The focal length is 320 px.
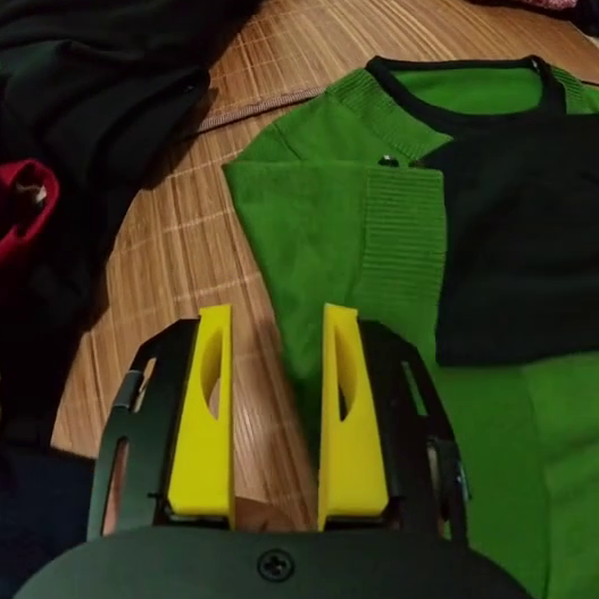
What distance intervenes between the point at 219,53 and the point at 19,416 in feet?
1.49

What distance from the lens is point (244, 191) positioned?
0.25m

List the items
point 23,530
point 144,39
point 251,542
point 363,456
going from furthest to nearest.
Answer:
point 144,39
point 23,530
point 363,456
point 251,542

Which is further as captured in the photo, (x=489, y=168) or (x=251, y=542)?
(x=489, y=168)

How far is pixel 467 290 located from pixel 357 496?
187 mm

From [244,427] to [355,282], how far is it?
0.418 ft

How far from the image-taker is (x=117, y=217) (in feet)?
0.87

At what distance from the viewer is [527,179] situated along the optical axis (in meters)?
0.22

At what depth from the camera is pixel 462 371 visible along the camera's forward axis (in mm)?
206

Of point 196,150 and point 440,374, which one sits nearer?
point 440,374

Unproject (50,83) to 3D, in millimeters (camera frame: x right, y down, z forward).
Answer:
(-205, -188, 183)

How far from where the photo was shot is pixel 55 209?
0.20 metres

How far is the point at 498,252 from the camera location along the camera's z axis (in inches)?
8.35

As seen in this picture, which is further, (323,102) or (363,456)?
(323,102)

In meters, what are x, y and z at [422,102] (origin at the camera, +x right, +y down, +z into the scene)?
(0.118, -0.185, 0.260)

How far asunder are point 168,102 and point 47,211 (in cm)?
14.7

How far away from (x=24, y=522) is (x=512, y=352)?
16.06 inches

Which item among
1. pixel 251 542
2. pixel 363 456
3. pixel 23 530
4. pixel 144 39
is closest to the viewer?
pixel 251 542

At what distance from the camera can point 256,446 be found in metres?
0.21

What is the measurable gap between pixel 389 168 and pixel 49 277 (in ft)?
0.91

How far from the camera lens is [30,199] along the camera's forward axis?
0.20 metres

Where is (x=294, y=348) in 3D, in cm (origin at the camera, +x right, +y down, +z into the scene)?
(-0.3, 3.1, 20.7)

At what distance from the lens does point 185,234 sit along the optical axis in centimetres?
25.8
